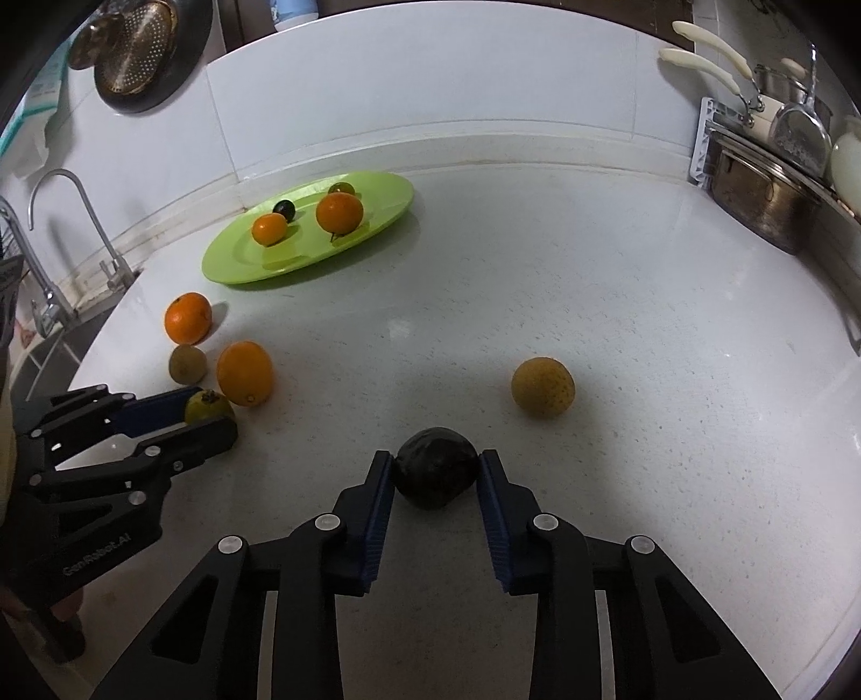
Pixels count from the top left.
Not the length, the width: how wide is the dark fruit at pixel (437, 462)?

2.9 centimetres

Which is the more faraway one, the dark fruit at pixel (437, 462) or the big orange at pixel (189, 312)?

the big orange

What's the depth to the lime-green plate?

25.8 centimetres

